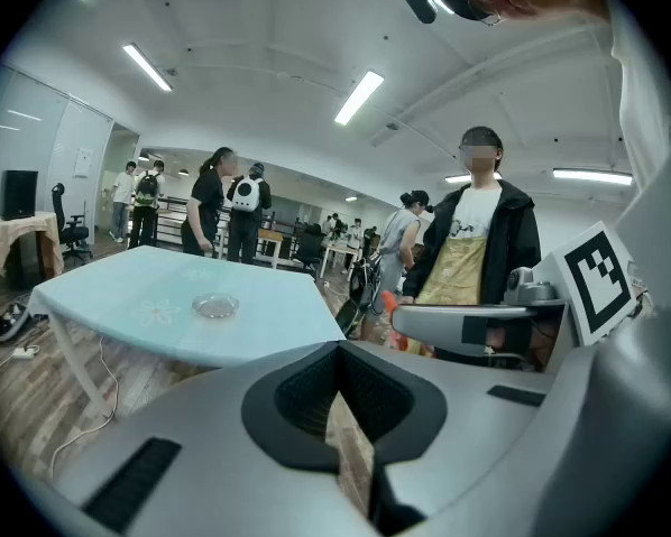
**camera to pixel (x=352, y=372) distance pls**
Roughly 0.09 meters

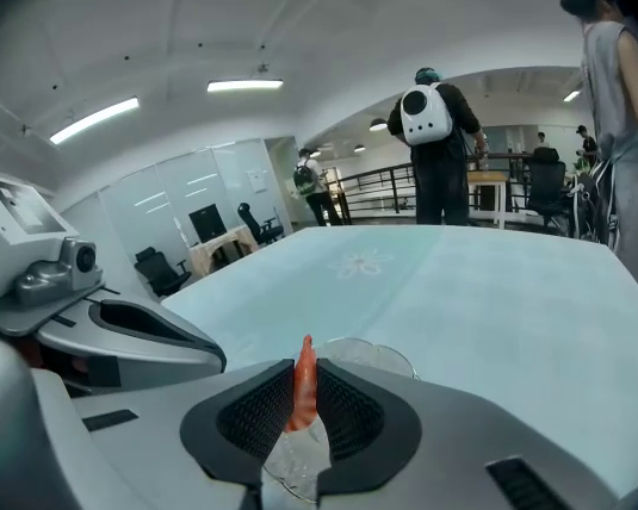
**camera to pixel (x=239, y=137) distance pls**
Roughly 2.98 meters

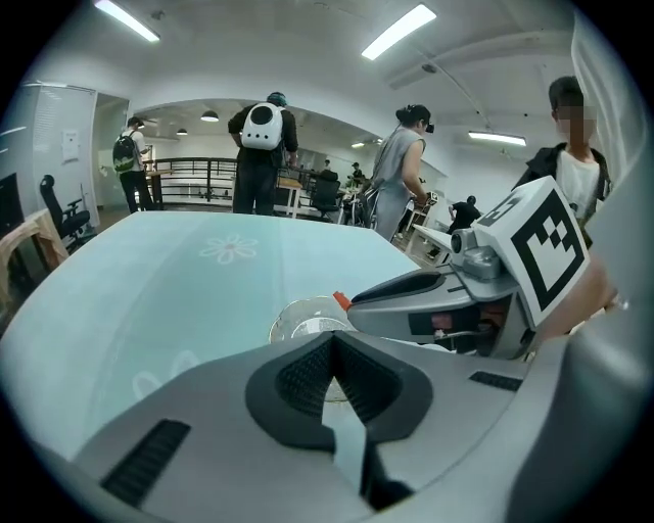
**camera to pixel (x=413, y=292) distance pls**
Roughly 0.10 meters

